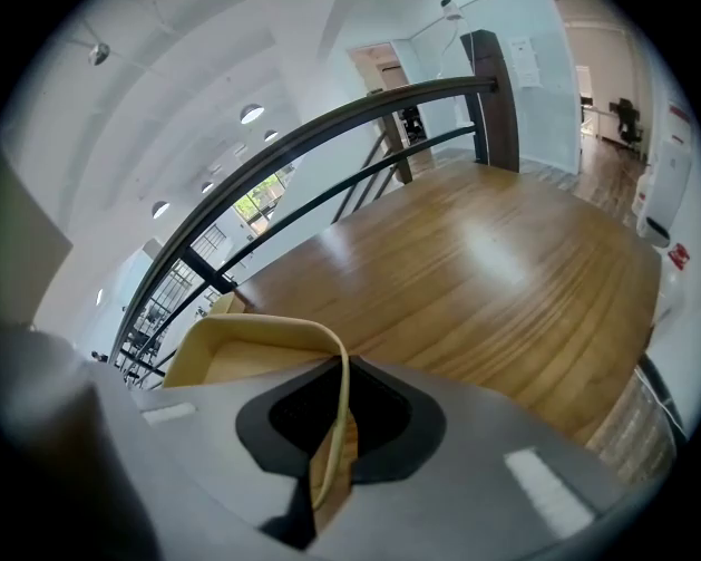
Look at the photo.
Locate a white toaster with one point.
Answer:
can't see any white toaster
